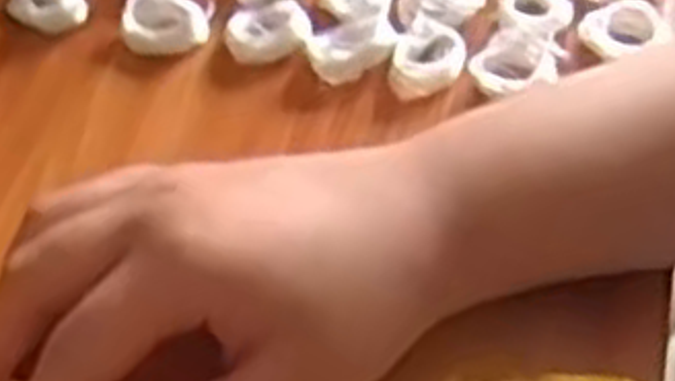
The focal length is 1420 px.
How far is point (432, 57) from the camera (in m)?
0.507
